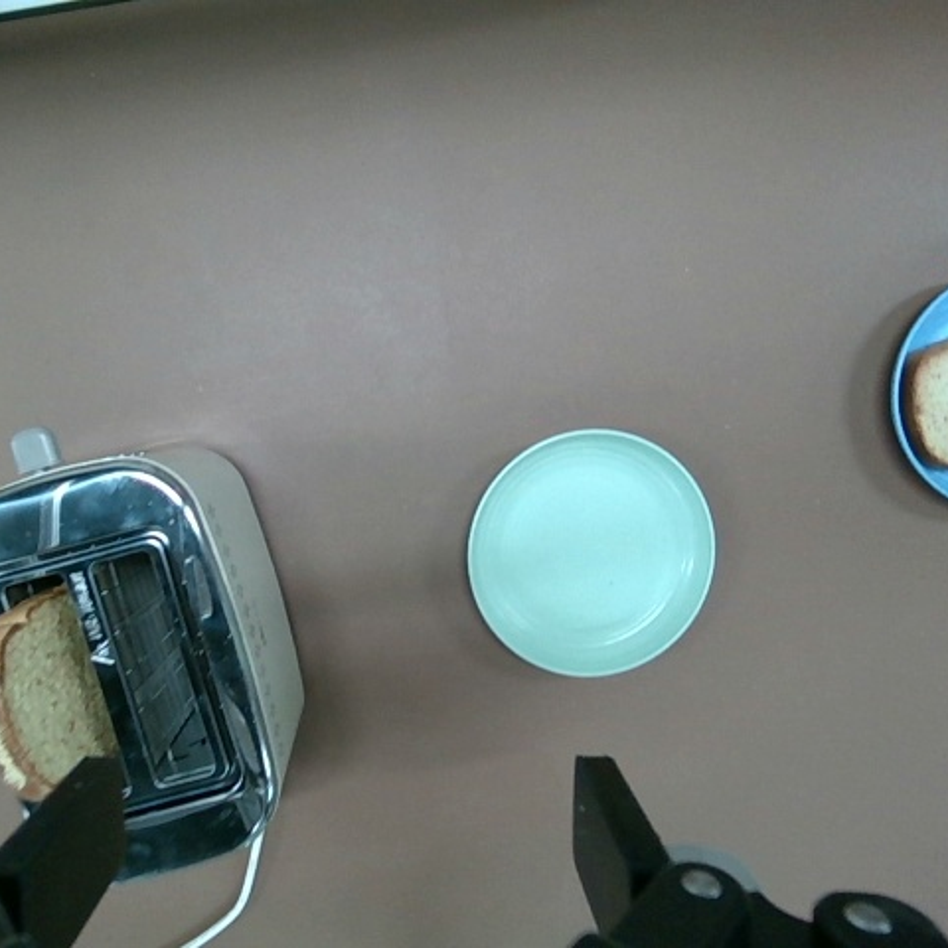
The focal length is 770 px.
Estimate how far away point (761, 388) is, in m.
0.620
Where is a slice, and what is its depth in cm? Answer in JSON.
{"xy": [40, 710], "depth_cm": 41.5}
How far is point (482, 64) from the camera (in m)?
0.592
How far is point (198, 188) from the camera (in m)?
0.594
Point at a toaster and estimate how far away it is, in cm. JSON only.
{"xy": [149, 534], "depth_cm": 43.5}
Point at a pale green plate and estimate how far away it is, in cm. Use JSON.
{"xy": [593, 528], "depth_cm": 62.2}
